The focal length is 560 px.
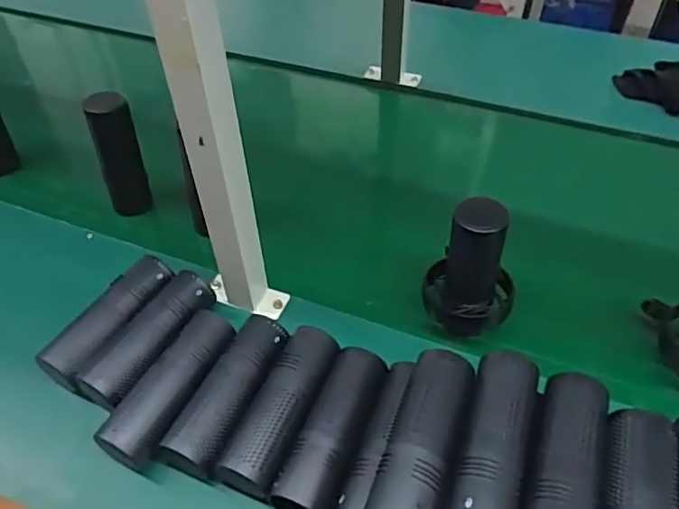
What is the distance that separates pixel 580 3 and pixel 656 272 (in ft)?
6.657

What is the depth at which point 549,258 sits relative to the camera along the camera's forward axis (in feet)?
2.447

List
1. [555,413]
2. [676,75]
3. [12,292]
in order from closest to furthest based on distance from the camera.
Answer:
[555,413], [12,292], [676,75]

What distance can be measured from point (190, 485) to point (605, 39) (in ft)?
3.791

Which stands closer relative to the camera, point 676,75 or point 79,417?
point 79,417

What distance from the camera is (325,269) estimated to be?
0.777 meters

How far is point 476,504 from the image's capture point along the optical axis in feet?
1.366

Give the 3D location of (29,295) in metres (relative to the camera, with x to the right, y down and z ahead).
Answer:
(-0.379, 0.050, 0.687)

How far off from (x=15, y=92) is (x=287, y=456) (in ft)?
3.721

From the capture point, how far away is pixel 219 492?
530mm

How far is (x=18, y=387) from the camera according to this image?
61.1 centimetres

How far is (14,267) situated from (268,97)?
71.0 cm

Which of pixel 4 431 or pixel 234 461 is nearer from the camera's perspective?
pixel 234 461

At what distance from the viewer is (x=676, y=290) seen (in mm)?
671

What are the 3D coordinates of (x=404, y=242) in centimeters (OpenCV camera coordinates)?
(9.0, -1.7, 77.5)

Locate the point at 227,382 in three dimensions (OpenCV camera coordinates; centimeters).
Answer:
(-10.9, 12.5, 55.0)

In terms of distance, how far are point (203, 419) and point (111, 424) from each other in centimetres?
8.6

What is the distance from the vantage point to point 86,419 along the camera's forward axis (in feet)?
1.962

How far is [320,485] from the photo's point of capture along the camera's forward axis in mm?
486

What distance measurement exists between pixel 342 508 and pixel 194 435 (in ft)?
0.494

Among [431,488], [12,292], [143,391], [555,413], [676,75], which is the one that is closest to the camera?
[431,488]

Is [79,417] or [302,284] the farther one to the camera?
[302,284]

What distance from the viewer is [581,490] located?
16.79 inches
